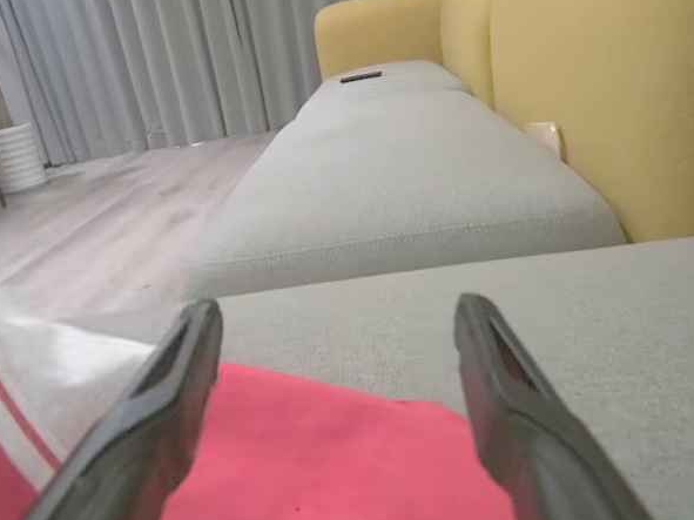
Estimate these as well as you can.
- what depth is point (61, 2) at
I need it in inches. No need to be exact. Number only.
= 146
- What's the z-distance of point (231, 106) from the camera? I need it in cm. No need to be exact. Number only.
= 390
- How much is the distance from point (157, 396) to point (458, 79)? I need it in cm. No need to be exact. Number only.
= 214
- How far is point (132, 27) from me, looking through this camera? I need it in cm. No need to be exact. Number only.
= 373
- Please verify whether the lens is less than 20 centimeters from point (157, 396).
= yes
